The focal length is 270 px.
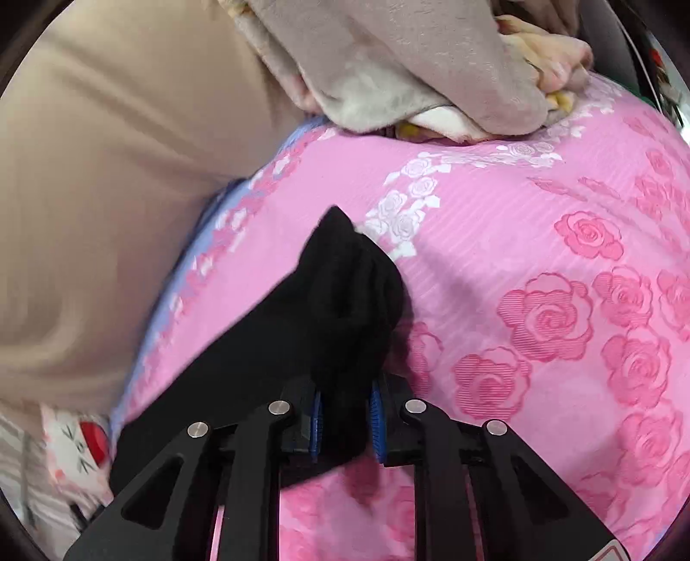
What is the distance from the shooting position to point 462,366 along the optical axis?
9.9 cm

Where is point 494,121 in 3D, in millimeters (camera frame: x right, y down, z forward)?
(131, -147, 172)

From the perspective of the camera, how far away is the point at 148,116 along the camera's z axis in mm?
260

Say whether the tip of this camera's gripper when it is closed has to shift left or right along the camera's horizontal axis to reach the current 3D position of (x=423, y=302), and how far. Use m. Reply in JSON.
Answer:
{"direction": "right", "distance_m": 0.037}

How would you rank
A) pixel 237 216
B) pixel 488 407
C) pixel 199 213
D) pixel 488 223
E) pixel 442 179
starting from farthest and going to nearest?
pixel 199 213, pixel 237 216, pixel 442 179, pixel 488 223, pixel 488 407

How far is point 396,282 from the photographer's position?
129 millimetres

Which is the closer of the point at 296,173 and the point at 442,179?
the point at 442,179

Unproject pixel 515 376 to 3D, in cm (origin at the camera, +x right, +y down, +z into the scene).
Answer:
(6.5, 3.3, 8.3)

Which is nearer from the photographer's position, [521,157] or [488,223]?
[488,223]

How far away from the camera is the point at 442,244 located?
13.2 centimetres

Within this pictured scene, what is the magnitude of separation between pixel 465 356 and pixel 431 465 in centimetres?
5.7

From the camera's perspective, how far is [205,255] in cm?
40.5

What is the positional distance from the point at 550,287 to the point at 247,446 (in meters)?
0.121

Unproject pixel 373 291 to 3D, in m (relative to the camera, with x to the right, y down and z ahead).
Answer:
(0.013, 0.001, 0.121)

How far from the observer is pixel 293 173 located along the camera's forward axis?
31.0 cm

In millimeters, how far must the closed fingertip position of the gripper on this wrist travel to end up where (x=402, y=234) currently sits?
81

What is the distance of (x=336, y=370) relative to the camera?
0.101 metres

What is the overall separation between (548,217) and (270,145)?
1.373ft

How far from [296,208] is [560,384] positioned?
26.0cm

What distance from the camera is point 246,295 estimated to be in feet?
0.812

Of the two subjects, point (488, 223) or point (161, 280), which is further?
point (161, 280)

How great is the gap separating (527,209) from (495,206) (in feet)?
0.060

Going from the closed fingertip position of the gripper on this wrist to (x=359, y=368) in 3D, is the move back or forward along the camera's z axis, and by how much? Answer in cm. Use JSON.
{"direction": "back", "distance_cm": 2.7}

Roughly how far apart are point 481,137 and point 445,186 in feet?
0.364

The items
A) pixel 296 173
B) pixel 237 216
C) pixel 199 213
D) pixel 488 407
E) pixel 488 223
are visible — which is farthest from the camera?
pixel 199 213

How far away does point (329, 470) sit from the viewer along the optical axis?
112 millimetres

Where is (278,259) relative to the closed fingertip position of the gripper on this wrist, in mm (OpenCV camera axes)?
(-60, -64, 108)
